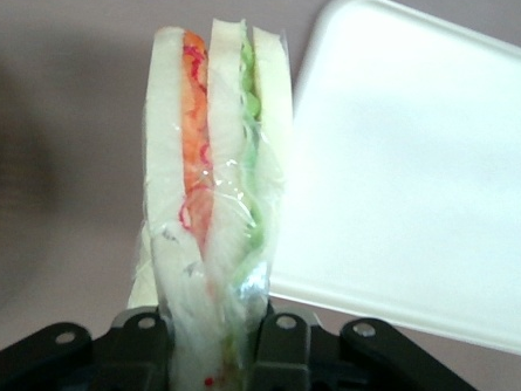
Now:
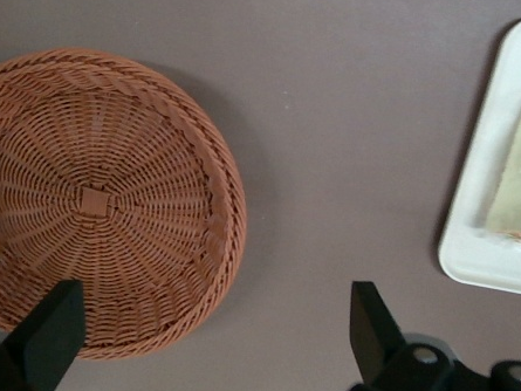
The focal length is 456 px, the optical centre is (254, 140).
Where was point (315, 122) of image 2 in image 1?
[102, 94]
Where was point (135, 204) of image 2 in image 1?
out of view
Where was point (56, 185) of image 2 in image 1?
out of view
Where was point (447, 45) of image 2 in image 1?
[262, 16]
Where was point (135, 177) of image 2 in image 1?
out of view
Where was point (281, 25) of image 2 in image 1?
out of view
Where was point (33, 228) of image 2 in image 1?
out of view
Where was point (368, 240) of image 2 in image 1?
hidden
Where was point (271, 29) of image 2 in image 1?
out of view
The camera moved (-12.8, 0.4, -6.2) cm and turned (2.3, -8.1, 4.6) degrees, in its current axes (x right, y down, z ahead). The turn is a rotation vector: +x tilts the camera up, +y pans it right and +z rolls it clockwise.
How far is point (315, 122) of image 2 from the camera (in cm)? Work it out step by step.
Same point in image 1: (102, 94)
Lens distortion: small
Corrected for the turn = (102, 94) rotated by (-2.3, 8.1, -4.6) degrees = (169, 123)
Parallax in x = 169 − 315 = -146 px
Pixels from centre = 169 − 254 = -85 px
Depth = (focal length × move right − pixels from centre × move ahead) ÷ parallax = (456 × (-12.8) − (-85) × (-6.2)) ÷ (-146) = (-5836.8 − 527) ÷ (-146) = -6363.8 ÷ (-146) = 43.6 cm
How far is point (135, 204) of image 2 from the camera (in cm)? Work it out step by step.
Same point in image 1: out of view, so can't triangulate
Estimated depth ≈ 43.5 cm
